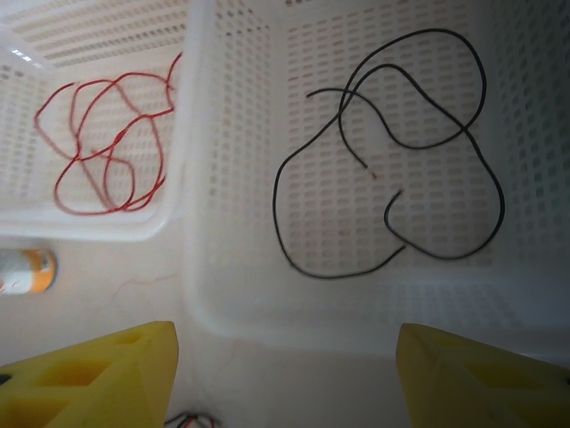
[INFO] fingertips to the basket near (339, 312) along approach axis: 114 millimetres
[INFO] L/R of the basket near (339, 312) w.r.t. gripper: right
